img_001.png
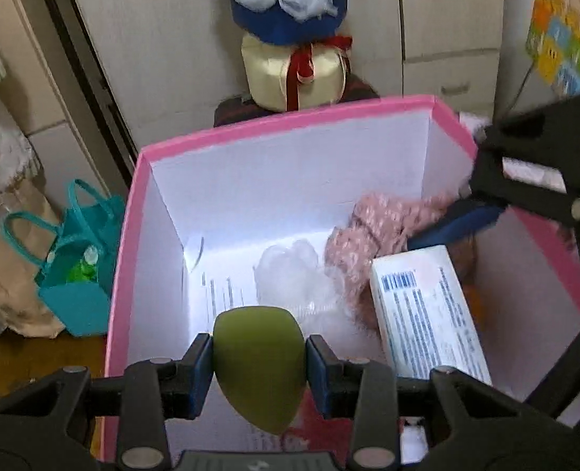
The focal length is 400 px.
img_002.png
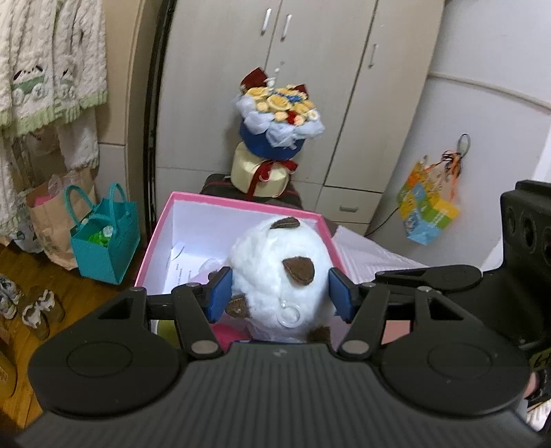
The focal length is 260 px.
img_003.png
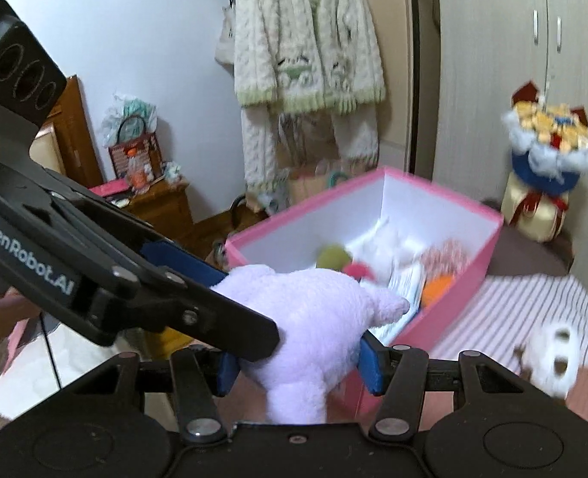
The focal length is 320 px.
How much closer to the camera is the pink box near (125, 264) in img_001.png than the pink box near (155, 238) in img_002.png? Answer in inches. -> 2.5 inches
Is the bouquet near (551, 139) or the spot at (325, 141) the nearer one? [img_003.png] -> The bouquet near (551, 139)
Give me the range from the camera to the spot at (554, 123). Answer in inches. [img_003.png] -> 19.8 inches
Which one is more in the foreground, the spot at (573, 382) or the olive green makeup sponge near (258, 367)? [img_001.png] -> The spot at (573, 382)
